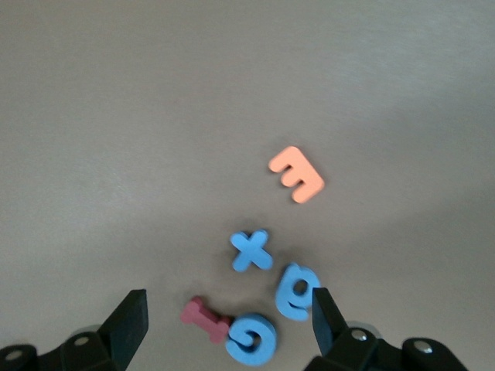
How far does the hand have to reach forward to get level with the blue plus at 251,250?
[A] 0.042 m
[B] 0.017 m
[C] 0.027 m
C
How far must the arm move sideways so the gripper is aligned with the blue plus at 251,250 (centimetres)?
Right: 1.3 cm
